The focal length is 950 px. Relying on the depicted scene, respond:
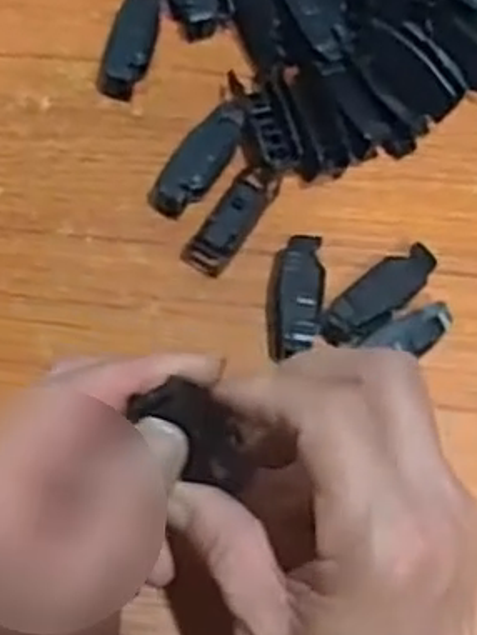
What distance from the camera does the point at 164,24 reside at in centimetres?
43.8

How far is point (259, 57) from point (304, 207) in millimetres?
69

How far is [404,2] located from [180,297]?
0.151 m

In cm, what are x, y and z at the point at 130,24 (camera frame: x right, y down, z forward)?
(-4.6, -12.1, 41.6)

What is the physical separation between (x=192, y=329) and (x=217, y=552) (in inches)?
4.72

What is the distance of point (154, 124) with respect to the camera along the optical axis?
41.7 centimetres

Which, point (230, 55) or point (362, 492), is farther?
point (230, 55)

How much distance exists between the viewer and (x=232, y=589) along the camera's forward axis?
0.278 metres

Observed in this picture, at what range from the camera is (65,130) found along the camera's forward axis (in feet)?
1.360

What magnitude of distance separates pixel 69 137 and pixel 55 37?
48 millimetres

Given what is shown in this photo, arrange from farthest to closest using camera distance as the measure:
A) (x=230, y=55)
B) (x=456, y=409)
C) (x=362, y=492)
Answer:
1. (x=230, y=55)
2. (x=456, y=409)
3. (x=362, y=492)

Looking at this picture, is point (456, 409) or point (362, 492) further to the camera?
point (456, 409)

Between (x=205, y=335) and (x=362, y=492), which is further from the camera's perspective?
(x=205, y=335)

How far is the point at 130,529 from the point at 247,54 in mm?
239

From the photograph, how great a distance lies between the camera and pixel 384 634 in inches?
9.76

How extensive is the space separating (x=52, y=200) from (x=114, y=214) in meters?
0.026

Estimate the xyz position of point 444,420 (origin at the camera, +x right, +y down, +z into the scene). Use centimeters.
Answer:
(8.0, 4.1, 37.6)

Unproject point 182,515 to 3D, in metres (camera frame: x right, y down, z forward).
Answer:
(-0.017, 0.061, 0.290)

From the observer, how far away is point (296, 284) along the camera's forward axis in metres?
0.379

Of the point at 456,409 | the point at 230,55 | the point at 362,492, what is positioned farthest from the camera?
the point at 230,55

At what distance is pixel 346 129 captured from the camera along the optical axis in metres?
0.404

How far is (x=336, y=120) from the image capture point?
1.329 feet

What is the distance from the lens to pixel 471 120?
0.429m
